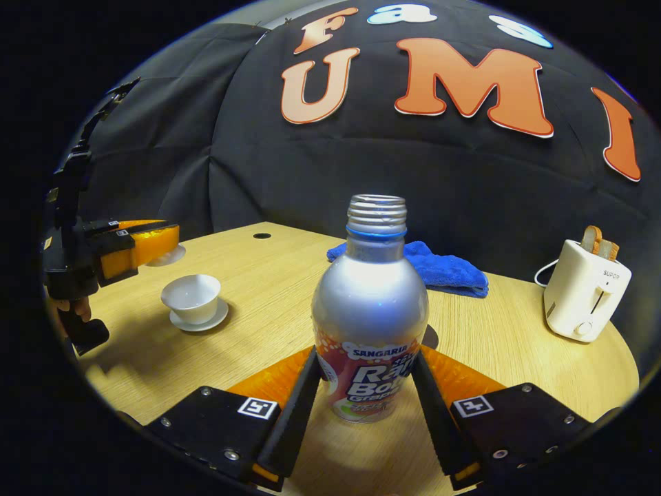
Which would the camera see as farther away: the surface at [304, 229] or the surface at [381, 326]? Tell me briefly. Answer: The surface at [304, 229].
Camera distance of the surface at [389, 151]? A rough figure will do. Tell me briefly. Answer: Close to 0.41 meters.
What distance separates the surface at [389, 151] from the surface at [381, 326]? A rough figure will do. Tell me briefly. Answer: Roughly 0.43 meters.
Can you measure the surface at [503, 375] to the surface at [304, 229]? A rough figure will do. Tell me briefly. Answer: Roughly 0.62 meters in a straight line.
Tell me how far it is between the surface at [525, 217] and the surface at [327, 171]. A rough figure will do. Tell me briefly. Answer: Approximately 0.46 meters.
